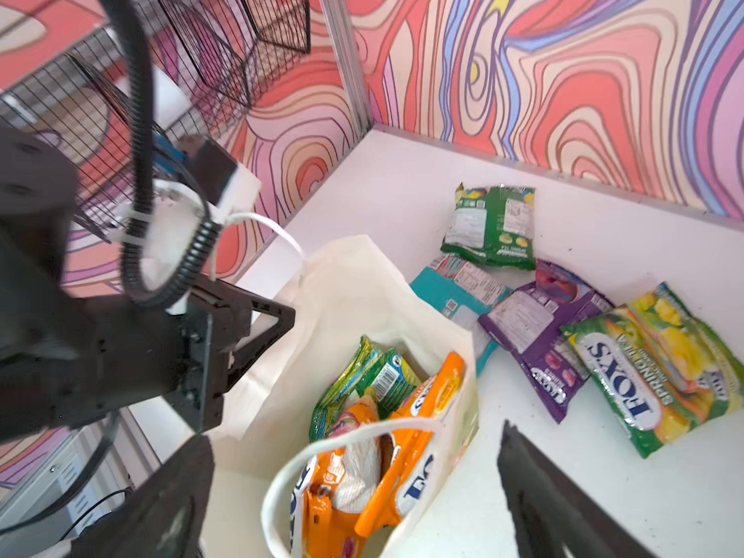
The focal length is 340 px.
Q1. Which edge of the image, right or left, should be trimmed inward to remove the teal pouch @ (451,289) while keeping the yellow-green pouch @ (660,372)?
A1. left

Q2. From the camera's perspective, is 'to the left of the purple pouch @ (540,336)' a wrong description of where the barcoded green pouch @ (383,377) is?
A2. no

